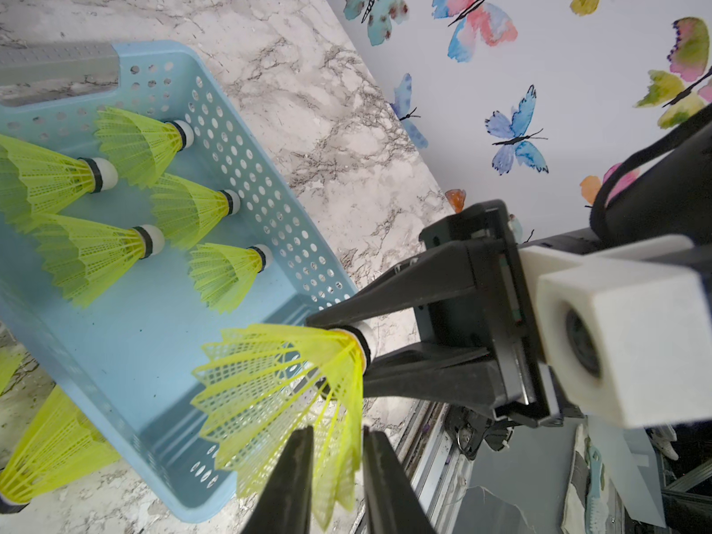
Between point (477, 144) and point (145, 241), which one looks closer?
point (145, 241)

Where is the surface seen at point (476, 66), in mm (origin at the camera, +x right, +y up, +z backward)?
(214, 338, -562)

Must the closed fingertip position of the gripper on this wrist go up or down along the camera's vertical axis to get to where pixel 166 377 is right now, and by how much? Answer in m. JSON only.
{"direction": "down", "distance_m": 0.038}

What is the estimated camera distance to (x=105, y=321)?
0.759 ft

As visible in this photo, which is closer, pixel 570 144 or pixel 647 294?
pixel 647 294

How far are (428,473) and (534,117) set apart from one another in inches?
22.32

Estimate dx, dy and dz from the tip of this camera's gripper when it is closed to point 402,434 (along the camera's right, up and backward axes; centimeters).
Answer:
(6.5, -15.2, -29.8)

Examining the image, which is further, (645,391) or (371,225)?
(371,225)

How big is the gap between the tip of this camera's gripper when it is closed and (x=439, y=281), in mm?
74

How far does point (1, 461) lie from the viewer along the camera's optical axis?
0.587 ft

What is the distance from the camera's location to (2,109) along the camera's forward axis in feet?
0.626

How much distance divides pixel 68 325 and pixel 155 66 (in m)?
0.213

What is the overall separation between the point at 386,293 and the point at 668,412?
0.276ft

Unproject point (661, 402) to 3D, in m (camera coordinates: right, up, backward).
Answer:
(0.063, -0.026, -0.066)

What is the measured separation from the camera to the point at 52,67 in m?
0.195

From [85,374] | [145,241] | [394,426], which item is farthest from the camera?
[394,426]

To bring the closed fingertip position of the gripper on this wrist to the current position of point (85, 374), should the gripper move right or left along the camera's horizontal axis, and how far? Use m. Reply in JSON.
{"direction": "left", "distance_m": 0.194}

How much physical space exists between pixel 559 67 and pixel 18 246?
28.00 inches

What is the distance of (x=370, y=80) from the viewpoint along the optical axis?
59.6cm

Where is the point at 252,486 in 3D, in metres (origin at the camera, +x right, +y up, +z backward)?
(-0.038, -0.076, -0.106)

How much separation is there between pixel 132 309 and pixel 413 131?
620mm

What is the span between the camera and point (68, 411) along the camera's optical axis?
0.173 metres

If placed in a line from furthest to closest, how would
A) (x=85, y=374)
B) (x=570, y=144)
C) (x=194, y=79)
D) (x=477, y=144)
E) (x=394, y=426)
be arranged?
(x=477, y=144) → (x=570, y=144) → (x=394, y=426) → (x=194, y=79) → (x=85, y=374)

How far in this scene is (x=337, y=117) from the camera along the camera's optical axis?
1.640 feet

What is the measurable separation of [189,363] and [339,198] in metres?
0.286

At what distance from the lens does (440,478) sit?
411mm

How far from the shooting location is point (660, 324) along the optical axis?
0.219ft
